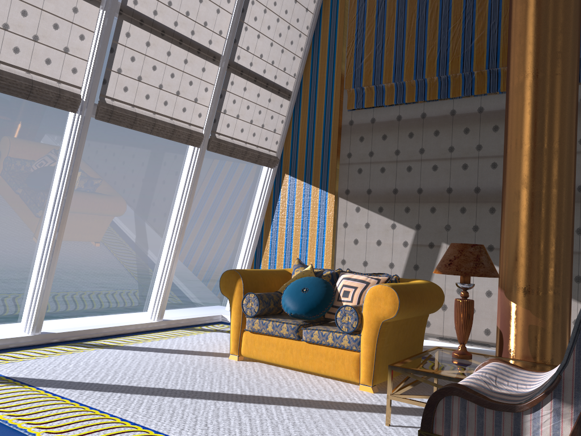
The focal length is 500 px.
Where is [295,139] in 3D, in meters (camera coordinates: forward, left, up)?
(6.95, 0.08, 1.16)

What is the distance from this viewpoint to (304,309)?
4.22 meters

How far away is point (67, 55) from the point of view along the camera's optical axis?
4353mm

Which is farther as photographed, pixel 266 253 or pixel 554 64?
pixel 266 253

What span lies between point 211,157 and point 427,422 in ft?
97.9

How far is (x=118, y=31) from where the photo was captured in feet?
15.3

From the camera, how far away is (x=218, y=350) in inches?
195

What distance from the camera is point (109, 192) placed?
27.2 metres

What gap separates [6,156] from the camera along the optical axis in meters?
23.7

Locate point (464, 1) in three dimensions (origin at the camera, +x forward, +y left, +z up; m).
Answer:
(5.66, -1.84, 2.49)

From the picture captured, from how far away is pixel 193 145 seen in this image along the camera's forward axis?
5.75m

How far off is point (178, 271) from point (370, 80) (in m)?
25.5

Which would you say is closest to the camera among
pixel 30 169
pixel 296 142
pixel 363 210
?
pixel 363 210

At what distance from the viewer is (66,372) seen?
3837mm

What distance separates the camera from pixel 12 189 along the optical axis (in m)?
23.8

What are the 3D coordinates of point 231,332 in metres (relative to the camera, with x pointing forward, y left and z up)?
(4.61, 0.64, -1.00)

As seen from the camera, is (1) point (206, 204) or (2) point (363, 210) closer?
(2) point (363, 210)

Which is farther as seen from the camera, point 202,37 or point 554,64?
point 202,37

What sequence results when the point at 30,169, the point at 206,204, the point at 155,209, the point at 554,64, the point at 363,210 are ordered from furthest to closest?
the point at 206,204 > the point at 155,209 > the point at 30,169 > the point at 363,210 > the point at 554,64

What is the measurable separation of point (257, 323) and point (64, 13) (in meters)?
3.11

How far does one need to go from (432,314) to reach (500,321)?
205 cm

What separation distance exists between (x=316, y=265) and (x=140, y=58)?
327 cm

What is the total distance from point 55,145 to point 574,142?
26.1 m
